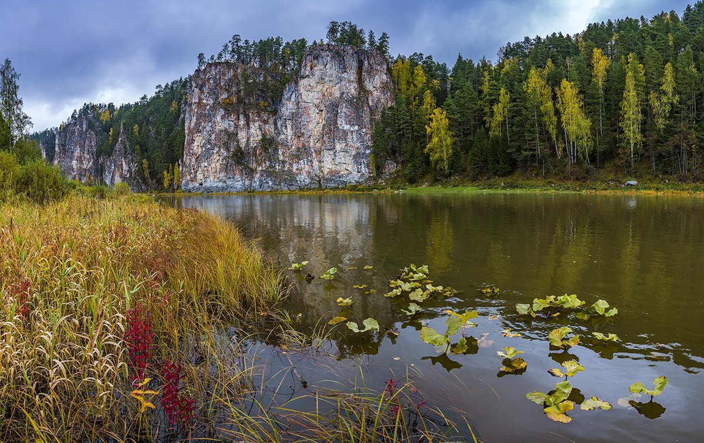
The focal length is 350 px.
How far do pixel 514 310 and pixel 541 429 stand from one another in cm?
335

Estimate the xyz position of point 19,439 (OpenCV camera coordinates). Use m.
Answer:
(-2.67, 1.75, 2.84)

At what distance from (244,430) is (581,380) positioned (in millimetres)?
3758

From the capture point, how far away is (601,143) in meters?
51.7

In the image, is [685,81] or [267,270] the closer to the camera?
[267,270]

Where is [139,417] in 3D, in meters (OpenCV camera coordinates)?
(-1.88, 1.74, 3.14)

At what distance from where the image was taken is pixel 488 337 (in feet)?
17.5

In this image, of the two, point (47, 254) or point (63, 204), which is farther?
point (63, 204)

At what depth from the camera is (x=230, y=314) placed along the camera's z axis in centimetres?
604

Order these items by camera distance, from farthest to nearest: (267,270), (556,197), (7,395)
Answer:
(556,197), (267,270), (7,395)

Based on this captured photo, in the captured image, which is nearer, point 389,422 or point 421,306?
point 389,422

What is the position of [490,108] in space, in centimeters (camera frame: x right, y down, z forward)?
(2606, -2121, 6662)

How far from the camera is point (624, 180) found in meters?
45.3

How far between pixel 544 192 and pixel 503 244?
3730cm

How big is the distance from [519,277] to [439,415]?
594 cm

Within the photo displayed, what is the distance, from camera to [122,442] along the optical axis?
2.82 metres

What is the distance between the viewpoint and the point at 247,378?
158 inches

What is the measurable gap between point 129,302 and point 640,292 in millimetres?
9048

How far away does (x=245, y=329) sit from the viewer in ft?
18.9

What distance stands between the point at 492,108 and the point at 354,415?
233 feet

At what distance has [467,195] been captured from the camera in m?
43.1

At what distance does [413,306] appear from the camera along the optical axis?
6.40 meters

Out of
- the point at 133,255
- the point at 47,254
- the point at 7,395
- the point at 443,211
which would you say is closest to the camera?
the point at 7,395
